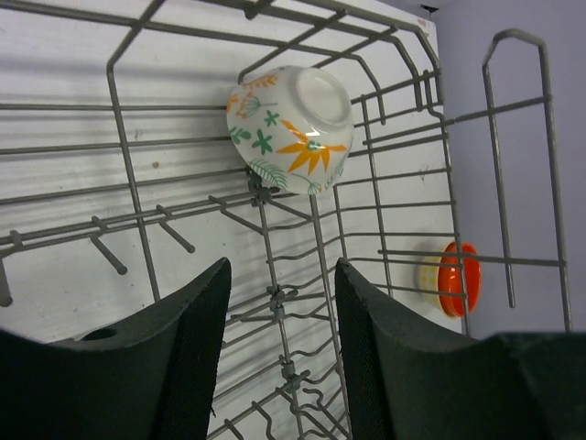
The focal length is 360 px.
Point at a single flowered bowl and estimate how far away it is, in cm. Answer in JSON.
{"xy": [290, 126], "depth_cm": 26.6}
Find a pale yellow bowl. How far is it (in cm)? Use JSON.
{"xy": [428, 278], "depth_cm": 53.8}
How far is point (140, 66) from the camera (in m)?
0.28
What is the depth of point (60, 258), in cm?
24.4
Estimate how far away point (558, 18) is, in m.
0.54
